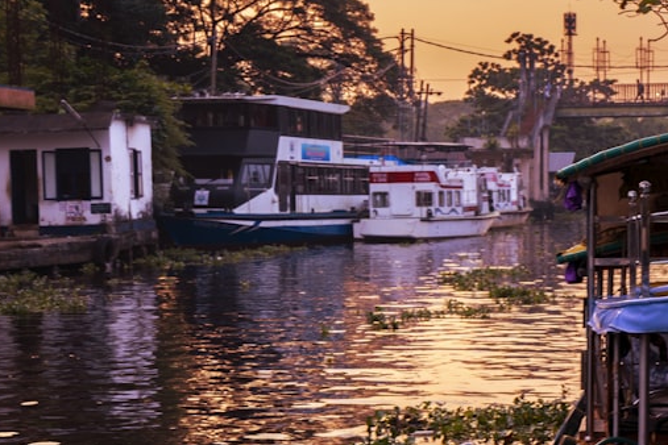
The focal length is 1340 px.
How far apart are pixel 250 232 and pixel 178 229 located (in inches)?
159

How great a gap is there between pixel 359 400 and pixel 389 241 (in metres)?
49.8

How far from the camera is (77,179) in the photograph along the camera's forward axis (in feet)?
165

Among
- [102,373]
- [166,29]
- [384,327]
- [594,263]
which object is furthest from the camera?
[166,29]

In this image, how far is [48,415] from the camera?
65.1ft

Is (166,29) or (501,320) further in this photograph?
(166,29)

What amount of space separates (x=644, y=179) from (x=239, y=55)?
230 feet

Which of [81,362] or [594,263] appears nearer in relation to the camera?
[594,263]

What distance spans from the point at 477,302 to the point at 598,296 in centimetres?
2294

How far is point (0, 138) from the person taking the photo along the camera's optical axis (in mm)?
50968

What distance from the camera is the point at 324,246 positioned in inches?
2646

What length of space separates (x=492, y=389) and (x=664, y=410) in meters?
10.3

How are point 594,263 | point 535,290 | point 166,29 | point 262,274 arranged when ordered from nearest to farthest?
point 594,263
point 535,290
point 262,274
point 166,29

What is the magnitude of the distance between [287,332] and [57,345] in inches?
207

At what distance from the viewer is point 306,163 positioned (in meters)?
69.9

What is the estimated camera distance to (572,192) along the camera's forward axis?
1325cm

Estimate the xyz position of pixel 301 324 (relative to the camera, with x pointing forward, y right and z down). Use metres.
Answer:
(31.79, -0.78, 2.42)

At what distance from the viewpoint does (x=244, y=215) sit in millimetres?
59909

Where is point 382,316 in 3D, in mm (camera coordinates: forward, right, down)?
(32575, 1184, 2294)

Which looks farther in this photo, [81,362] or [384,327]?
[384,327]

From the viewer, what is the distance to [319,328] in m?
30.9

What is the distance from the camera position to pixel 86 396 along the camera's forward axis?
21432 millimetres

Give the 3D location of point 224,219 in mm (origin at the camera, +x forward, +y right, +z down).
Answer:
(58491, -4687, -124)
